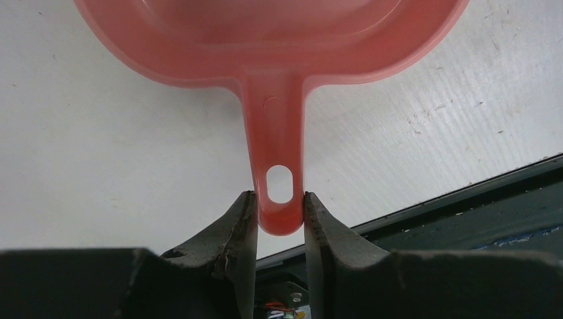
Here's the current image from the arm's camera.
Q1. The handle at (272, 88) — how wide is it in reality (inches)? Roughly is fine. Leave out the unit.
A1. 1

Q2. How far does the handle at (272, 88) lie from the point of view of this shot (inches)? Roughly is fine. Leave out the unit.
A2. 5

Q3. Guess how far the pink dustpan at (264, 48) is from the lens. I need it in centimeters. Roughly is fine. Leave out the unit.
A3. 13

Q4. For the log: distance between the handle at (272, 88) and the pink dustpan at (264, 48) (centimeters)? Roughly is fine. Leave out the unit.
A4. 3

